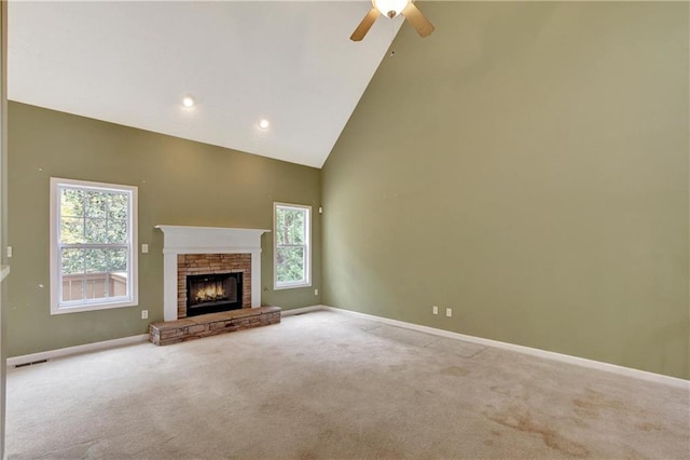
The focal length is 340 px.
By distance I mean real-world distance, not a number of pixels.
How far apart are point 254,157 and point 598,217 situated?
16.8 feet

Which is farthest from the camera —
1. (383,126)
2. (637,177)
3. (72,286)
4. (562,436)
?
(383,126)

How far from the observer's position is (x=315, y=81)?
519cm

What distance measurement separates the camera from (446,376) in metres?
3.48

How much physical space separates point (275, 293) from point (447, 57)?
479 centimetres

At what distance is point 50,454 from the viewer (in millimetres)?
2213

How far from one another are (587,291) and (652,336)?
0.66 meters

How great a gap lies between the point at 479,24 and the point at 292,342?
195 inches

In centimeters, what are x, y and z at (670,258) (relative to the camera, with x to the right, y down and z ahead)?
(316, 28, 327)

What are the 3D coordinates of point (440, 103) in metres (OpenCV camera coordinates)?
(1.41, -1.87, 4.98)

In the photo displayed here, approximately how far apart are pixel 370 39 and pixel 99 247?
15.8 ft

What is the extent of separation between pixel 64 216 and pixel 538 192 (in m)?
5.87

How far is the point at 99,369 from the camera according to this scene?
365cm

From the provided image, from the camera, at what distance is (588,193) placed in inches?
146

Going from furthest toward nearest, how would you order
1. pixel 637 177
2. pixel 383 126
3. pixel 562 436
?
pixel 383 126 → pixel 637 177 → pixel 562 436

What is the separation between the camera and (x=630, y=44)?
11.3ft

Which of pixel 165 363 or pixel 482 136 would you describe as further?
pixel 482 136

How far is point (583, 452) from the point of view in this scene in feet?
7.35

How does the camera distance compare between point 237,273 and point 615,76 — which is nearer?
point 615,76

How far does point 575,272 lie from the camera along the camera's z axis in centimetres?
381

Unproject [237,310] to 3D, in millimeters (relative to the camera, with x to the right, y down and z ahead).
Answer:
(-1808, 1353, 5676)

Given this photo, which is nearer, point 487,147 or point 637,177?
point 637,177

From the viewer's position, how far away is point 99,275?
4.51 m
